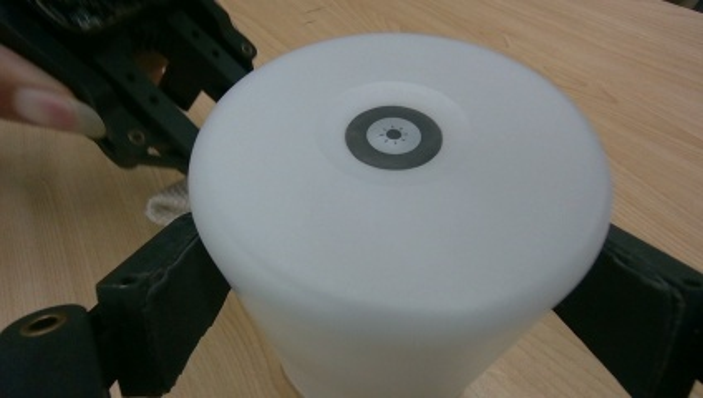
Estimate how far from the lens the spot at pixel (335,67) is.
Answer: About 8.1 cm.
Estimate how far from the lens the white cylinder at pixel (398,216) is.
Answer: About 5.9 cm.
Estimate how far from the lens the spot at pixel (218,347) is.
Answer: About 16.3 cm.
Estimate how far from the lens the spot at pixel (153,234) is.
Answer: About 20.4 cm.
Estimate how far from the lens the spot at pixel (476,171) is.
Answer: About 6.4 cm.
